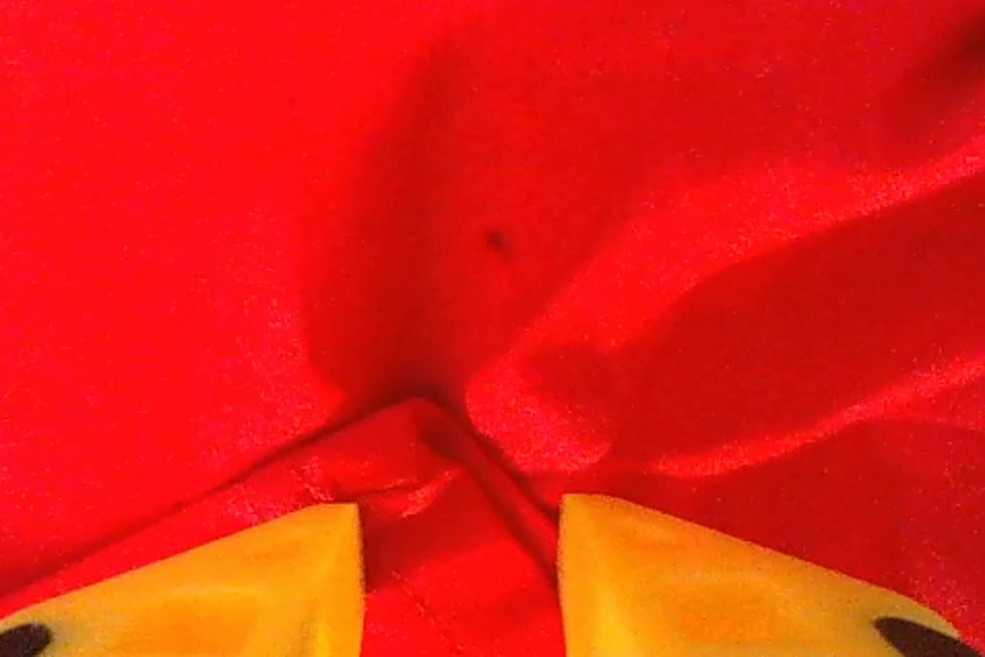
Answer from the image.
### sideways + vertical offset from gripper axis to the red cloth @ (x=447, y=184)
Left 0.002m, then up 0.039m.

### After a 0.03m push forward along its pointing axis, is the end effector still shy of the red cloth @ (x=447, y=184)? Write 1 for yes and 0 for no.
0

